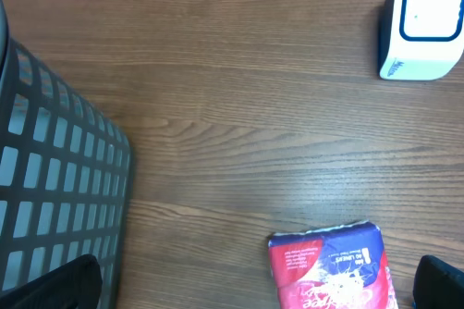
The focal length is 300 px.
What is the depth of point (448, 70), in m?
0.425
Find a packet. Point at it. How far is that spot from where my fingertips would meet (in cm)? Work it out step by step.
Where the fingertips would meet: pixel (249, 272), depth ≈ 9.5 cm
Packet: pixel (328, 262), depth ≈ 34.4 cm
Ahead = object depth - fingertip depth = 34.4 - 9.5 = 24.9 cm
Right of the fingertips ≈ 8.8 cm
Down from the fingertips ≈ 7.7 cm
Total distance = √(ahead² + right² + down²) = √(24.9² + 8.8² + 7.7²) = 27.5 cm
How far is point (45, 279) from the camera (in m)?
0.074
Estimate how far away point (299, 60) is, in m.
0.448
